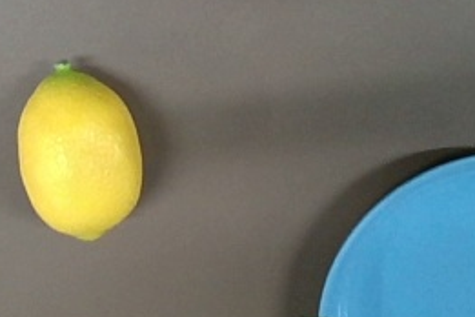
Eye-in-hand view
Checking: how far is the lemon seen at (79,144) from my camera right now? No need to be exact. The lemon seen at (79,144) sits about 34 cm away.
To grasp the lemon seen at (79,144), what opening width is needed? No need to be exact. Roughly 6 cm.
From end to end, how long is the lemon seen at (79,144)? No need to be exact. Looks like 8 cm.
